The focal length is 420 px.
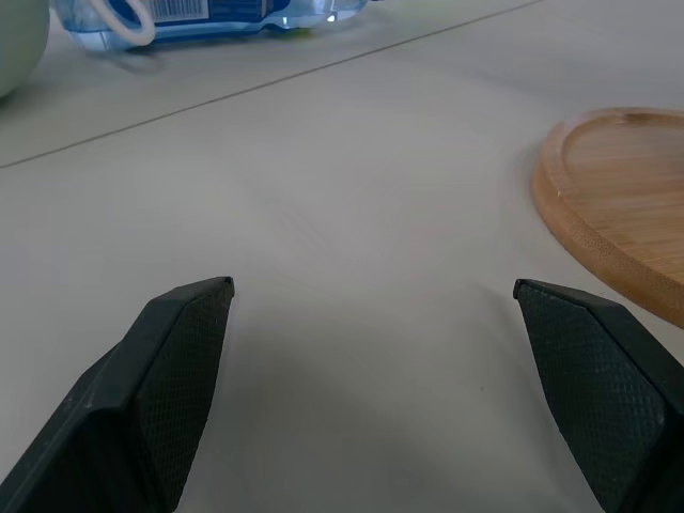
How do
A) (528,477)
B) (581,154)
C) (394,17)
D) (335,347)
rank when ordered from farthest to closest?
(394,17) > (581,154) > (335,347) > (528,477)

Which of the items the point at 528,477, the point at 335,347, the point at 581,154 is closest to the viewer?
the point at 528,477

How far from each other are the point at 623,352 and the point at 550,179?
0.11m

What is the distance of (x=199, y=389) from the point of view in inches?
3.05

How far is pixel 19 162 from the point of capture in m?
0.17

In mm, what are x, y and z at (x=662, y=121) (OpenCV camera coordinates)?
(151, -65, 197)

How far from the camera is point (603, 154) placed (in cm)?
17.5

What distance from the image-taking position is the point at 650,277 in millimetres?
126

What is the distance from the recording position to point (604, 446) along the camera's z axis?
68mm

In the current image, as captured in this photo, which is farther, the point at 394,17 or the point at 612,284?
the point at 394,17

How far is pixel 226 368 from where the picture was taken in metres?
0.10

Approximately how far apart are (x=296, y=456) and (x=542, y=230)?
11.8 centimetres

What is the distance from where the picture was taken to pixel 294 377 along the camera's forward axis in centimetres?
10.2

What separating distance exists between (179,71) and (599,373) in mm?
257

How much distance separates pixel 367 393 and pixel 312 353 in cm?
1.7

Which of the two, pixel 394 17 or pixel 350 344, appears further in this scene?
pixel 394 17

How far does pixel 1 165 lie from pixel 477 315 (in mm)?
191

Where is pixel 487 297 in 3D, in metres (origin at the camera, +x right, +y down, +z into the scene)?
(0.044, 0.012, 0.127)

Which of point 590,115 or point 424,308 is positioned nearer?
point 424,308

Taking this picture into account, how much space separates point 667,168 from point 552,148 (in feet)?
0.15

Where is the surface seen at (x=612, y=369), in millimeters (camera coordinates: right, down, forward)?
(43, 18, 66)

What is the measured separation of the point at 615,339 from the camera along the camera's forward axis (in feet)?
0.22

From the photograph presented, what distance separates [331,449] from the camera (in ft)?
0.30
